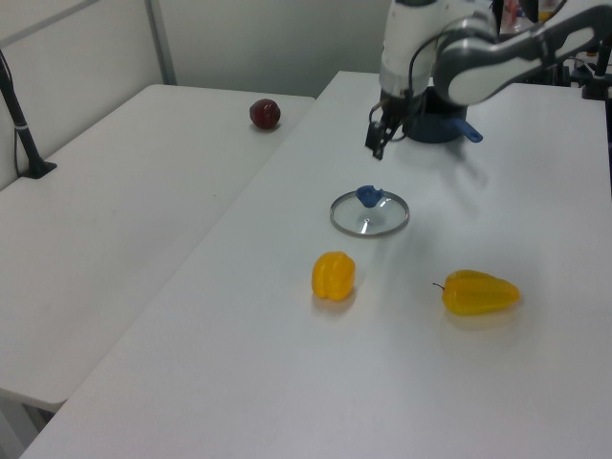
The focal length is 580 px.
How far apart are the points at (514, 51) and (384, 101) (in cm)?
27.0
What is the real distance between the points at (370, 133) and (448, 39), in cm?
24.1
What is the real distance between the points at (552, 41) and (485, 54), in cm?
8.9
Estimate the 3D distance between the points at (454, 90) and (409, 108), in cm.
17.2
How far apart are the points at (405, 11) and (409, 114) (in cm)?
21.3
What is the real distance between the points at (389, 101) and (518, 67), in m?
0.250
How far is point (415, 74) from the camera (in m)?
0.962
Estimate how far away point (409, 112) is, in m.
1.045
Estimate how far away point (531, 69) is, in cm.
84.5
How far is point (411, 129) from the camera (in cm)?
116.5
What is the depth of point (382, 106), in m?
1.057
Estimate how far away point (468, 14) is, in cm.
89.2
